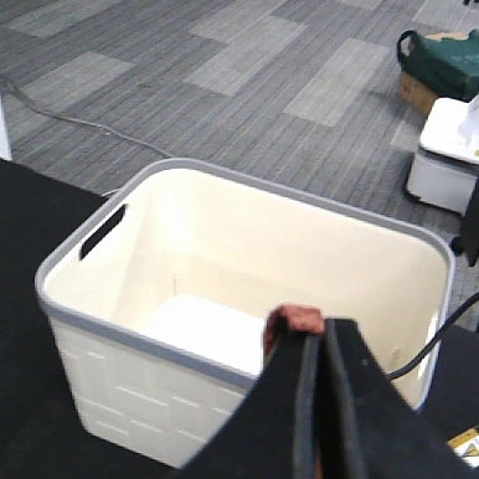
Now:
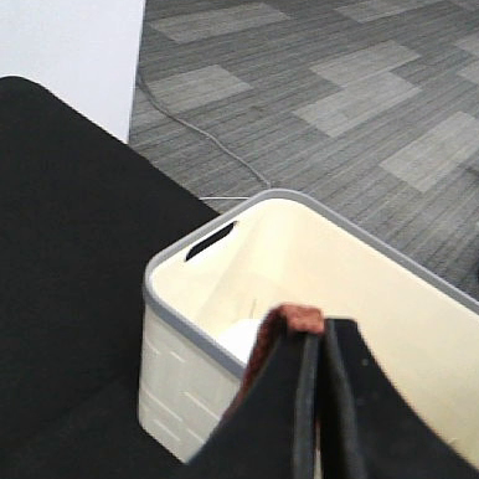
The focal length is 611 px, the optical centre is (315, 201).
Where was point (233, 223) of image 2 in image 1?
[124, 207]
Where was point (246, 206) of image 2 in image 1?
[132, 186]
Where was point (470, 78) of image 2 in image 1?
[352, 3]
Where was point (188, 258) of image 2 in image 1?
[82, 256]
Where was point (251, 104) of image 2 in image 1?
[137, 83]
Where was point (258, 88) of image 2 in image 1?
[141, 64]
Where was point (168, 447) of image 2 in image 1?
[119, 443]
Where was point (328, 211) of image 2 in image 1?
[219, 169]
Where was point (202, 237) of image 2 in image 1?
[92, 230]
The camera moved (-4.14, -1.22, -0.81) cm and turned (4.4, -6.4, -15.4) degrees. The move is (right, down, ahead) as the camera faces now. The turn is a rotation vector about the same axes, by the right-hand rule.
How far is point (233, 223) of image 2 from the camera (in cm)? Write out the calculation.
Same point in image 1: (124, 207)
Lens distortion: small
Corrected for the turn = (124, 207) rotated by (-4.4, 6.4, 15.4) degrees = (195, 212)
Shift in x = 195 - 233 = -38 px
Pixels from centre = 195 - 315 = -120 px
Depth = (focal length × move right - pixels from centre × move ahead) / shift = (611 × (-4.14) - (-120) × (-0.81)) / (-38) = (-2529.54 - 97.2) / (-38) = -2626.74 / (-38) = 69.1 cm
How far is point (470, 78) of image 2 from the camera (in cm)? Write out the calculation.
Same point in image 1: (352, 3)
Lens distortion: small
Corrected for the turn = (352, 3) rotated by (-4.4, 6.4, 15.4) degrees = (464, 76)
Shift in x = 464 - 470 = -6 px, too small to triangulate
Estimated depth ≈ 391.3 cm
